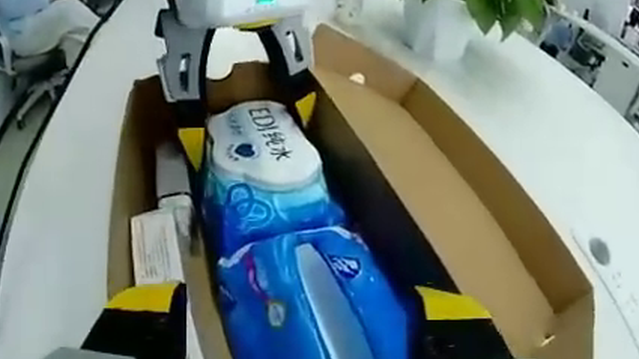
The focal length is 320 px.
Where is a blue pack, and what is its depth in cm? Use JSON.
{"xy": [263, 184], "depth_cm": 20.0}
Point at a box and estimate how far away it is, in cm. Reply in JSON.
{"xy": [444, 217], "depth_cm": 18.2}
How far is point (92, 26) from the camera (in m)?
1.29
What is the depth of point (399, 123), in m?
0.29
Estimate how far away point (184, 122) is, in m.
0.22
